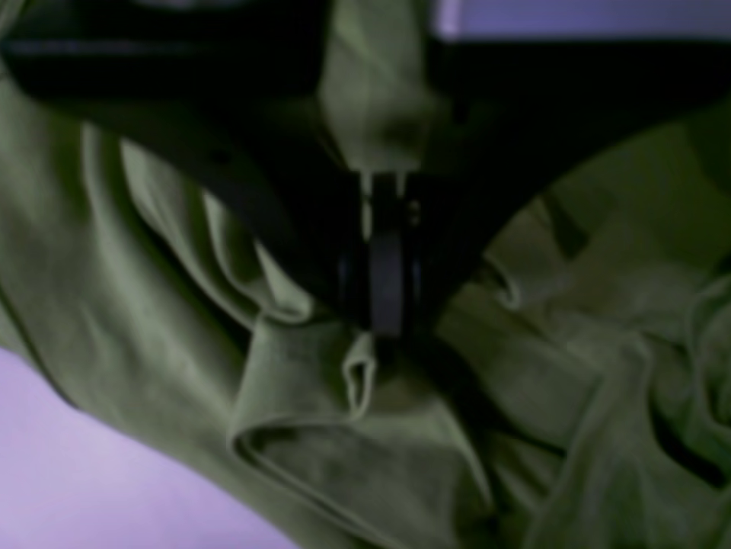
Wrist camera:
> Between the surface at (684, 399) and the surface at (670, 268), what's the distance (centimeters)? Return JSON.
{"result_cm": 4.0}
> What is the depth value of the surface at (684, 399) (centimeters)? Return JSON.
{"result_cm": 12.2}
> Tell me the distance between the camera and the surface at (516, 280). Use centimeters. Return JSON.
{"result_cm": 12.3}
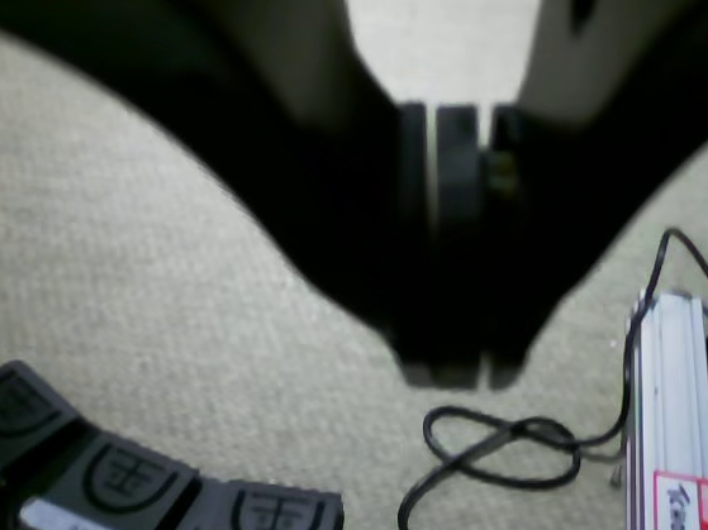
> Between the surface at (238, 481) and the surface at (347, 390), what's the distance (centimeters)? Return JSON.
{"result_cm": 12.6}
> What is the depth value of the surface at (447, 37) (centimeters)? Return JSON.
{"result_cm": 91.3}
> Tell me the distance between the camera and the surface at (703, 280). Use centimeters. Return JSON.
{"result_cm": 68.3}
